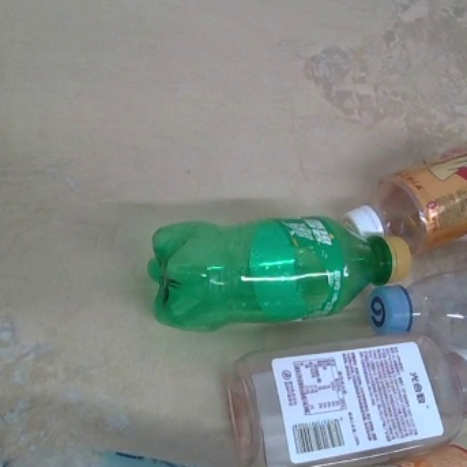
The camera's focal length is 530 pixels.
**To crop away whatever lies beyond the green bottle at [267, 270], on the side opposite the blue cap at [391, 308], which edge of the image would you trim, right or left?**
Left

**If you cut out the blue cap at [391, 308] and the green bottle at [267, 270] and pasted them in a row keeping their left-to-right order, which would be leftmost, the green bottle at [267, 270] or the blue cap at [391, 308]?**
The green bottle

